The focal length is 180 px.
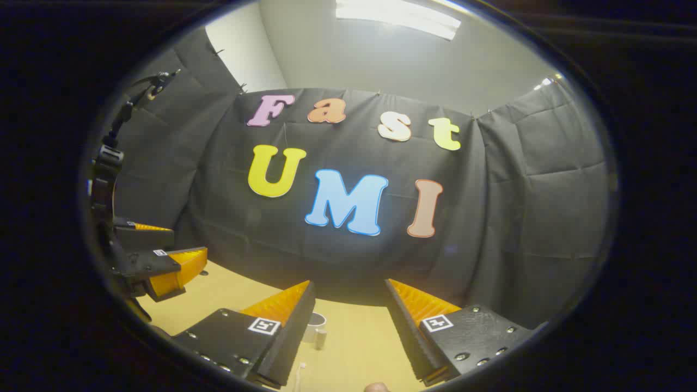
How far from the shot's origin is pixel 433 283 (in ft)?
2.274

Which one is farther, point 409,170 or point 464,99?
point 464,99

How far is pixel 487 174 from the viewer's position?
0.788 m

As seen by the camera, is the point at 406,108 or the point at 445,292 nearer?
the point at 445,292

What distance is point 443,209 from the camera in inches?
30.47

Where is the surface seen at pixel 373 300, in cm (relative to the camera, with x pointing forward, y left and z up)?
(70.9, -11.2, -54.5)

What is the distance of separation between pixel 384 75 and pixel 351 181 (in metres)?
1.576

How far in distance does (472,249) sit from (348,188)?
734 mm

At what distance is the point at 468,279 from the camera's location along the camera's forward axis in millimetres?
668

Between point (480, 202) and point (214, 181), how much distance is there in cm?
150.4

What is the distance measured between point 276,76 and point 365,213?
1902 millimetres

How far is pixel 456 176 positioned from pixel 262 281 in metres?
1.204

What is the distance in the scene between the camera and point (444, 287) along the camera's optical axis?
2.224ft

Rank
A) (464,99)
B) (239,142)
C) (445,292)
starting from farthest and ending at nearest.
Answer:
(464,99) → (239,142) → (445,292)

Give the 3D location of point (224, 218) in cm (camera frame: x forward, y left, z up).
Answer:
(77.6, 68.7, -11.4)

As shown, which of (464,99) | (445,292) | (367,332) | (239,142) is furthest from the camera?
(464,99)

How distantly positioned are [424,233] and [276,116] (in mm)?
1131

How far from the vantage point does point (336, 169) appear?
834 mm

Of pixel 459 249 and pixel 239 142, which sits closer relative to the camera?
pixel 459 249

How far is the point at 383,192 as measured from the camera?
79.9 centimetres

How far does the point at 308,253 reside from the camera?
758mm

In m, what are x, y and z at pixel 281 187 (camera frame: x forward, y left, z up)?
(0.820, 0.335, 0.074)

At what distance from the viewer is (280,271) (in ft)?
2.437
